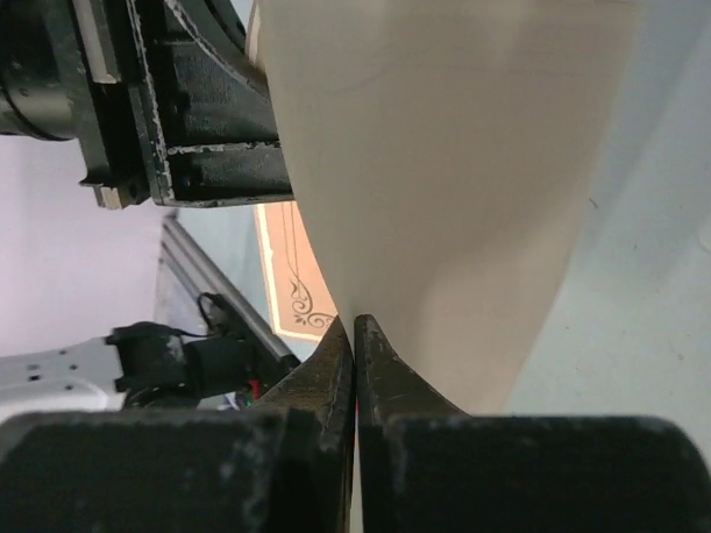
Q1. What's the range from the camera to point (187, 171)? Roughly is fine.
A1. I'd say 0.20 metres.

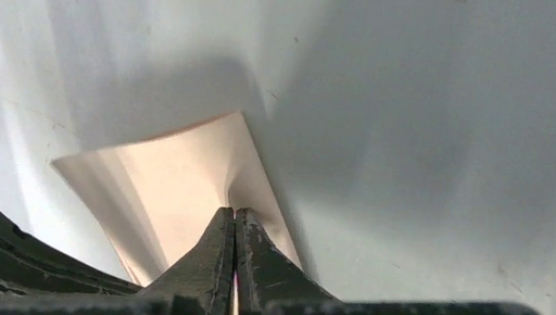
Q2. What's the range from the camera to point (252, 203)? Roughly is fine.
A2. I'd say 0.15 metres.

